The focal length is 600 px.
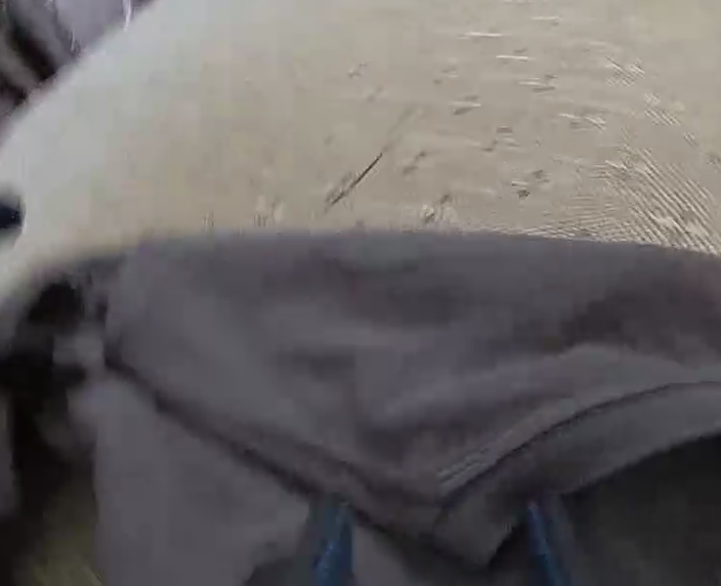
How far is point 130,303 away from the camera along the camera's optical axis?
209 millimetres

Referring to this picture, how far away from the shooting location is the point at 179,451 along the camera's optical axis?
0.168 m

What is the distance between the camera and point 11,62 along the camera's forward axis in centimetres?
142.8

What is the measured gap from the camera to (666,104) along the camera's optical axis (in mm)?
242

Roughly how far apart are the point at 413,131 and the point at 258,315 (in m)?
0.160

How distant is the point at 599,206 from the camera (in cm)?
22.0

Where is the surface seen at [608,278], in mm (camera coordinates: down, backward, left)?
(-4, -138, -60)

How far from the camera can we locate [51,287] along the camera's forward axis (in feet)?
0.716

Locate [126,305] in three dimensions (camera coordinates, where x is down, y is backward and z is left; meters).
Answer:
(0.003, -0.209, 0.086)

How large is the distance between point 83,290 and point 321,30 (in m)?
0.318

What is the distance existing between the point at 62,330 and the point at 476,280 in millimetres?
165

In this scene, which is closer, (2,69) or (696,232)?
(696,232)

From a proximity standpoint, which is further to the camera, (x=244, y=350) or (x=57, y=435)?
(x=57, y=435)

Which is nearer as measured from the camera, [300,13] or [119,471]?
[119,471]

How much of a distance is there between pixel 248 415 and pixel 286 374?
0.016 m

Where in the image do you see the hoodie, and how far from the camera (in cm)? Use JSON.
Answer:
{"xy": [450, 364], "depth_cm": 14.6}

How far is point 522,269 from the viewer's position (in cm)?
15.0

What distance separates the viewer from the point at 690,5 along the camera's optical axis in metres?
0.286
